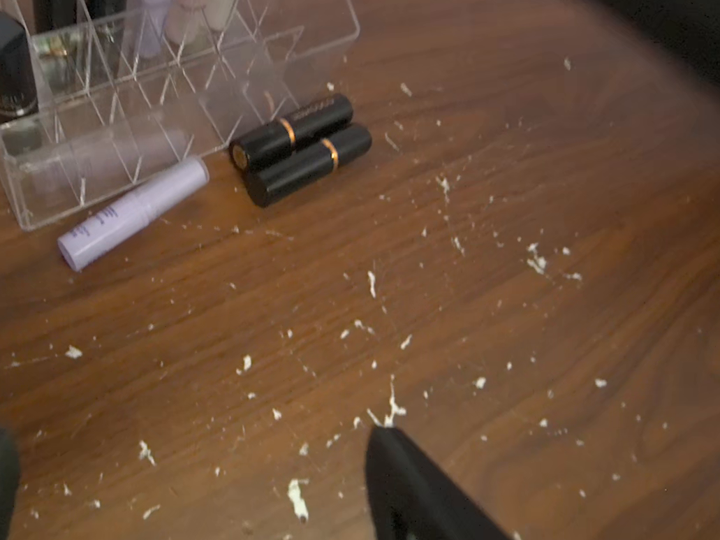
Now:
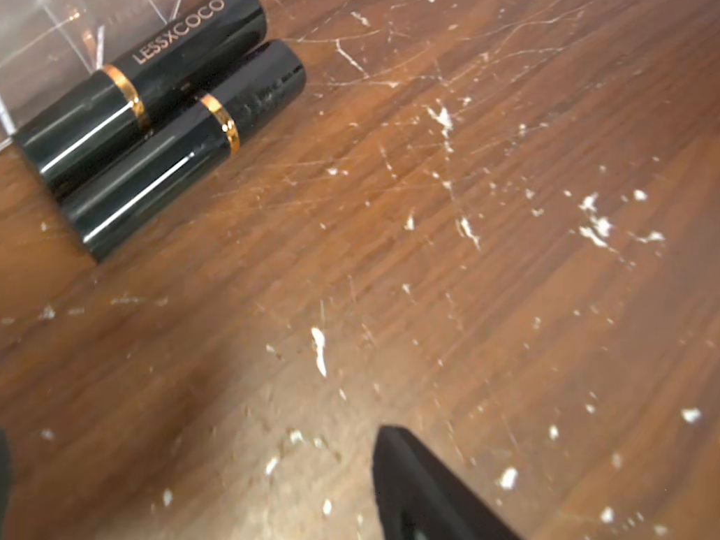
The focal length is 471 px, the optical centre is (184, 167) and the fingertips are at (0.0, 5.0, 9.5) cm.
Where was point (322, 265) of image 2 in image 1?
[374, 242]
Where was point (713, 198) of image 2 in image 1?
[615, 264]
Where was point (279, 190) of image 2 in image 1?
[352, 199]
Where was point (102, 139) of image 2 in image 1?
[275, 149]
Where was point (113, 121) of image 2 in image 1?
[281, 142]
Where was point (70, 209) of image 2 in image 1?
[261, 175]
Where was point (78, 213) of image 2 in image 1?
[263, 177]
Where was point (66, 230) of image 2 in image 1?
[246, 193]
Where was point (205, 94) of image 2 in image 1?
[324, 139]
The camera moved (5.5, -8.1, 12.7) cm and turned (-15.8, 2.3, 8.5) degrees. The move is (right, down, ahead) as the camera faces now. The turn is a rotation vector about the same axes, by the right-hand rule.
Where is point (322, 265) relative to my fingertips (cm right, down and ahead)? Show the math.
Same point in image 1: (374, 242)
Lens distortion: small
Corrected for the turn = (374, 242) rotated by (15.8, -2.3, -8.5) degrees = (352, 84)
Shift in y = 84 − 265 = -181 px
Pixels from centre = 84 − 167 = -83 px
Depth = (focal length × move down − pixels from centre × move ahead) / shift = (471 × (-8.1) − (-83) × 12.7) / (-181) = (-3815.1 − (-1054.1)) / (-181) = -2761 / (-181) = 15.3 cm
Right of the camera ≈ 4.4 cm
Down from the camera ≈ 3.0 cm
From the fingertips = (right, down, depth) − fingertips = (4.4, 3.0, 15.3) − (0.0, 5.0, 9.5) = (4.4, -2.0, 5.8) cm
Between the fingers? no
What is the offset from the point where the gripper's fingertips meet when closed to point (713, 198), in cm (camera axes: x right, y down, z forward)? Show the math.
Same point in image 1: (615, 264)
Lens distortion: small
Corrected for the turn = (615, 264) rotated by (15.8, -2.3, -8.5) degrees = (581, 71)
Shift in x = 581 − 713 = -132 px
Pixels from centre = 581 − 184 = 397 px
Depth = (focal length × move right − pixels from centre × move ahead) / shift = (471 × 5.5 − 397 × 12.7) / (-132) = (2590.5 − 5041.9) / (-132) = -2451.4 / (-132) = 18.6 cm
Right of the camera ≈ 20.9 cm
Down from the camera ≈ 1.0 cm
From the fingertips = (right, down, depth) − fingertips = (20.9, 1.0, 18.6) − (0.0, 5.0, 9.5) = (20.9, -4.0, 9.1) cm
Between the fingers? no
